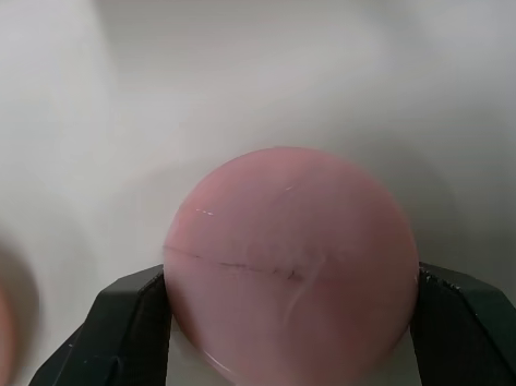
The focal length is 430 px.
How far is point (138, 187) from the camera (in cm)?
11.7
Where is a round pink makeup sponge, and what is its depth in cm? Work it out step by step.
Location: (290, 260)
Opposite edges: (202, 180), (381, 359)
Size in the image = sqrt((381 - 202)**2 + (359 - 180)**2) = 253 px
Physical size ~ 4.9 cm
Depth = focal length * physical size / size in the image = 430 * 4.9 / 253 = 8.3 cm
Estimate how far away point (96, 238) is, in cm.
11.2
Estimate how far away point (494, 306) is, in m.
0.067
